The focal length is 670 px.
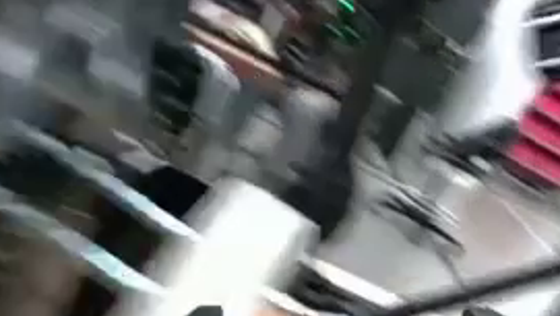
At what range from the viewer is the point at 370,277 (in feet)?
10.60

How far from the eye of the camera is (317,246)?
780 mm

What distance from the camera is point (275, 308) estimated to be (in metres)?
0.76

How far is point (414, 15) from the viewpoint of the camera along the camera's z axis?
2.525ft

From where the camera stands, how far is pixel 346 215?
766 millimetres

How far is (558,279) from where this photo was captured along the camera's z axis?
791 millimetres

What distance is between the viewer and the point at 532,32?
43.3cm

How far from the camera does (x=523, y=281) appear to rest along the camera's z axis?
0.79m

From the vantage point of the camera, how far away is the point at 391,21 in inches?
30.19
